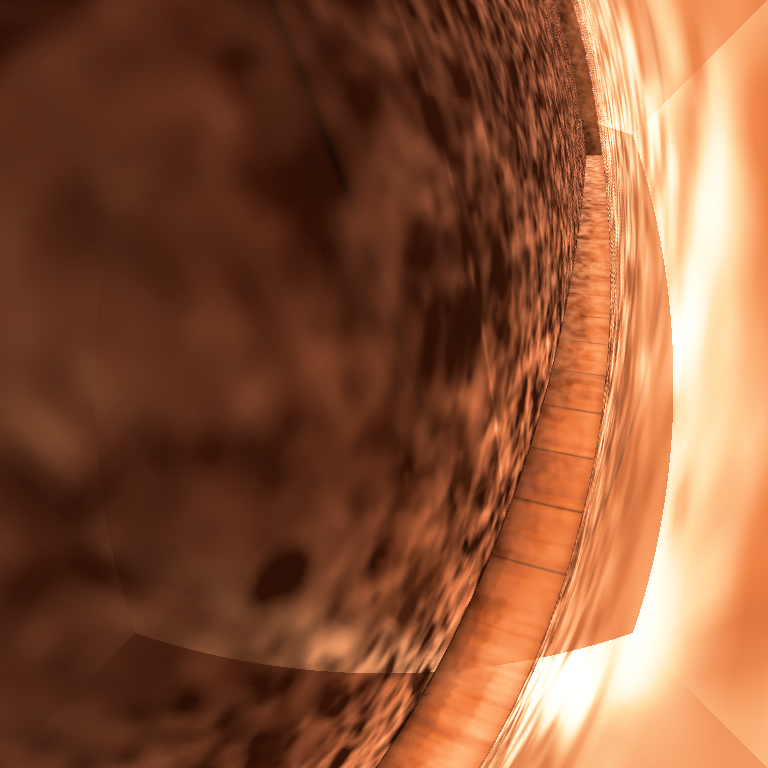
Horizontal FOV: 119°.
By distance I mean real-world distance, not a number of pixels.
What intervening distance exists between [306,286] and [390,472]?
14.4 centimetres

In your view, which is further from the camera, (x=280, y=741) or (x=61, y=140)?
(x=280, y=741)

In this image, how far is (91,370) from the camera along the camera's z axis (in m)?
0.088

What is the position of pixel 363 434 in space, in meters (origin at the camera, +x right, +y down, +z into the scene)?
(-0.012, 0.030, 0.217)

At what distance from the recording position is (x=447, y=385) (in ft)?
1.026

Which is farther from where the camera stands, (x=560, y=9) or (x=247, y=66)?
(x=560, y=9)

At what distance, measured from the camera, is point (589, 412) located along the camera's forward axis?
0.769 meters

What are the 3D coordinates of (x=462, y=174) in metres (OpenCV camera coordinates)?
(0.070, -0.188, 0.289)

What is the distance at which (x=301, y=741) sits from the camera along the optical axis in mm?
198

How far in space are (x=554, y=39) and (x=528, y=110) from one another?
1358mm

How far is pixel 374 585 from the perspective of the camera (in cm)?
25.7

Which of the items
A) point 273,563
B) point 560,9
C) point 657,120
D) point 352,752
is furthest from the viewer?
point 560,9

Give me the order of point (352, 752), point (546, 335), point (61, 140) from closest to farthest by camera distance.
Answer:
1. point (61, 140)
2. point (352, 752)
3. point (546, 335)

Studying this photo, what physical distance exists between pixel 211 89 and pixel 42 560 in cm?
17.6

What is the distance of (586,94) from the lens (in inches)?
82.48

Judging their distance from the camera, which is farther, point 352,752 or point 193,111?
point 352,752

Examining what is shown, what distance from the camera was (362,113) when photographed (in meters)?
0.170

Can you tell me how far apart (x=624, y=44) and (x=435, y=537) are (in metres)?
0.432

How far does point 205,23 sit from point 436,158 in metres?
0.200

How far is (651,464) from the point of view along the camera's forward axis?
4.26 inches

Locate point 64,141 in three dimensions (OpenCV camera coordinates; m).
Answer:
(-0.095, -0.072, 0.062)

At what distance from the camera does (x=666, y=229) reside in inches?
4.25
